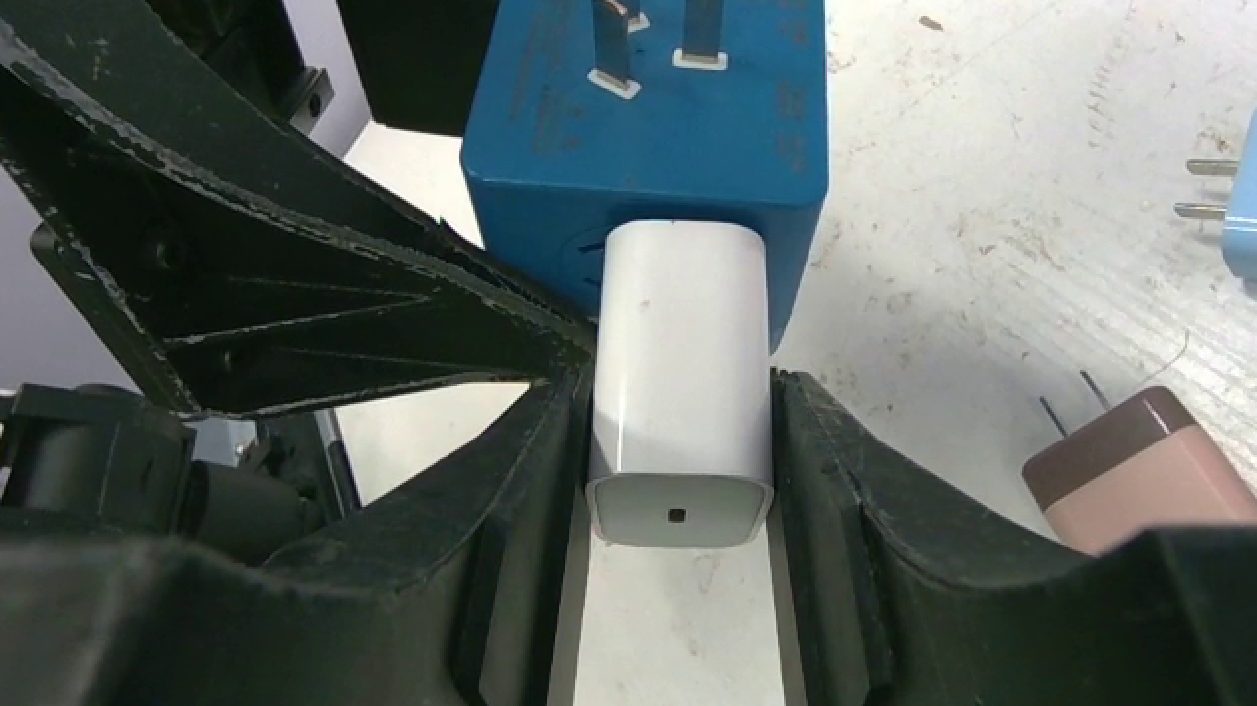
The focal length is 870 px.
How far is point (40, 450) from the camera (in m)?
0.36
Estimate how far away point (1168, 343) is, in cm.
22.8
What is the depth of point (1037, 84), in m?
0.28
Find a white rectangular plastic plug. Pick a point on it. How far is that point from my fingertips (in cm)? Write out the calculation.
Where the fingertips would meet: pixel (678, 385), depth ≈ 14.9 cm
White rectangular plastic plug: pixel (679, 370), depth ≈ 12.4 cm
Forward = object depth − fingertip depth = 12.4 − 14.9 = -2.5 cm
Right of the fingertips ≈ 0.1 cm
Down from the fingertips ≈ -0.5 cm
Distance = √(forward² + right² + down²) = √((-2.5)² + 0.1² + (-0.5)²) = 2.6 cm
